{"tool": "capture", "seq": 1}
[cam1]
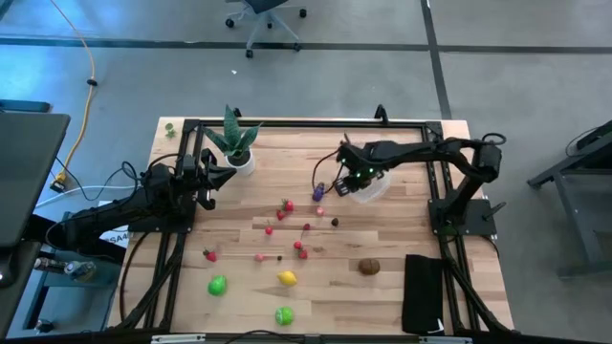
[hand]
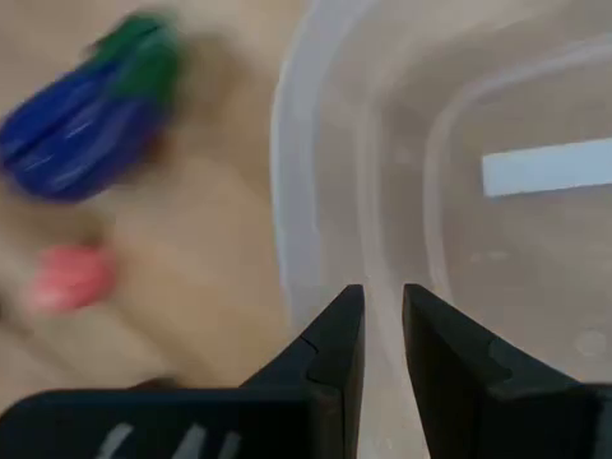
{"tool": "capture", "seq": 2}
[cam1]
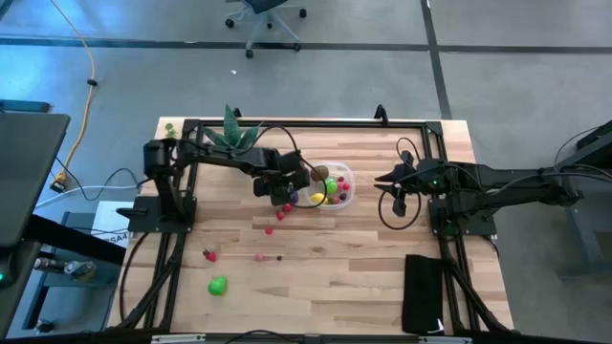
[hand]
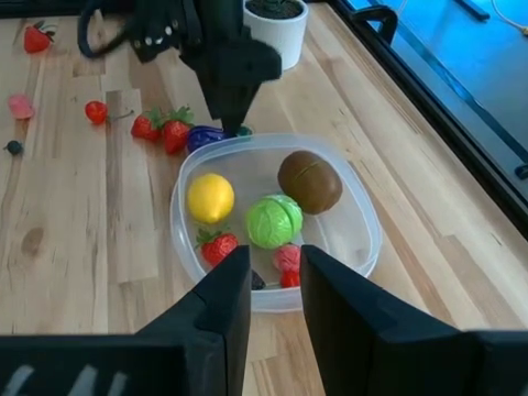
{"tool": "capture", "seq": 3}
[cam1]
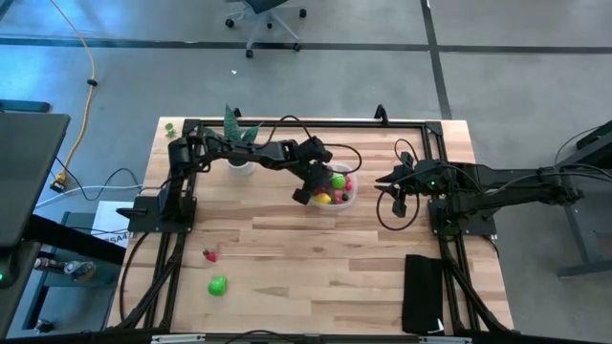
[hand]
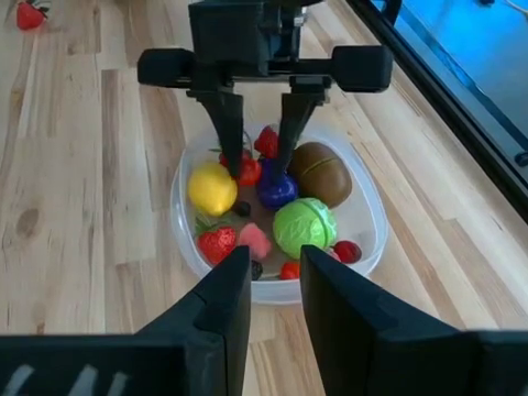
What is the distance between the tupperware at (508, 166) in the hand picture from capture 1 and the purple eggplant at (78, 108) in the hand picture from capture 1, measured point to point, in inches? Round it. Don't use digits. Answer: five inches
